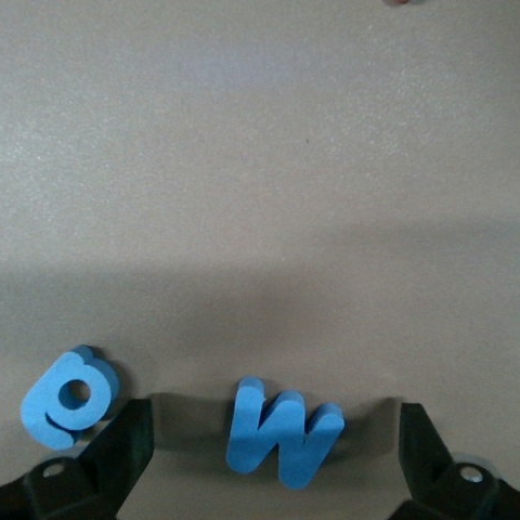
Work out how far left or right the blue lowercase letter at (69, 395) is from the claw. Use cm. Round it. 7 centimetres to the left
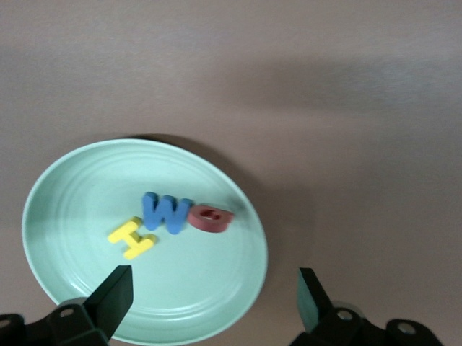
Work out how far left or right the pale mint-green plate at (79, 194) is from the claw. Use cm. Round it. 12 centimetres to the left
